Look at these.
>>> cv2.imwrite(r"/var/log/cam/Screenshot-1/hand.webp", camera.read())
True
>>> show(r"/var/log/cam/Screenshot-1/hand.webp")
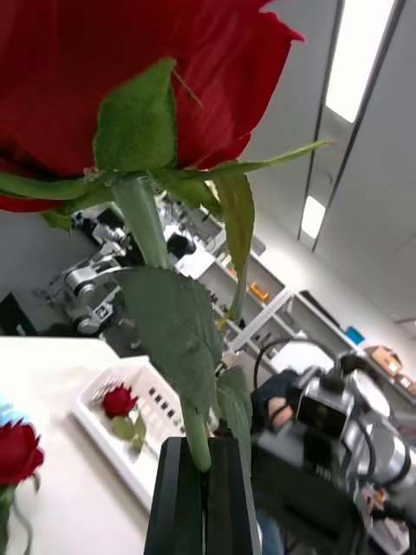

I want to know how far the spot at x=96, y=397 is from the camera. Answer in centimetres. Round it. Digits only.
74

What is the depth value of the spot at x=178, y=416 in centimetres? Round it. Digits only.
88

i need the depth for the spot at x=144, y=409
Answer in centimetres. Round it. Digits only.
88

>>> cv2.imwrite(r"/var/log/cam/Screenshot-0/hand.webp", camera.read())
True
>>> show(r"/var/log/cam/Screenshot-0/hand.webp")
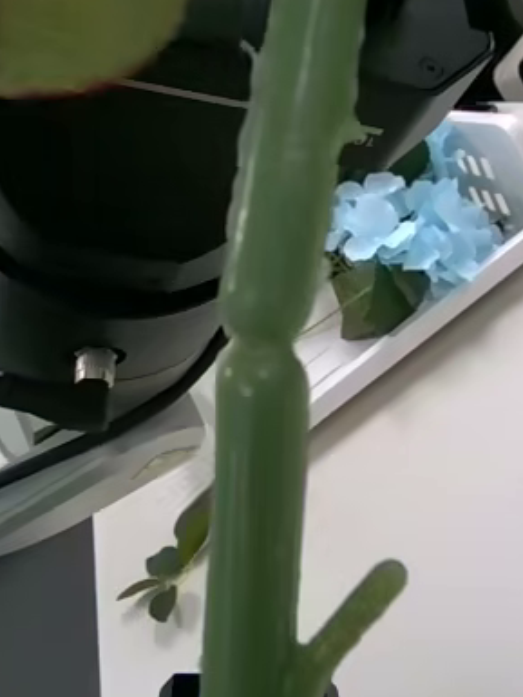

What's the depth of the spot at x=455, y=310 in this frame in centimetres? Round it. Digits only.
61

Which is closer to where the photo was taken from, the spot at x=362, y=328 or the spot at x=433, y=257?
spot at x=433, y=257

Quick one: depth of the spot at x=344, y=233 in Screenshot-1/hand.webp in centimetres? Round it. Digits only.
454

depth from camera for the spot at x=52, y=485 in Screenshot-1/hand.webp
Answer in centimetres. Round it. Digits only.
51

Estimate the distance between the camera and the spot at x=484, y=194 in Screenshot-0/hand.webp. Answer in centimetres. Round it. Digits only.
71

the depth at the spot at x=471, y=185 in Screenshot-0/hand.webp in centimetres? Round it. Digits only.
72

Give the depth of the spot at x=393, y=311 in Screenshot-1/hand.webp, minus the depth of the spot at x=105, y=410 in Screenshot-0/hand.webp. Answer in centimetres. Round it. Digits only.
522

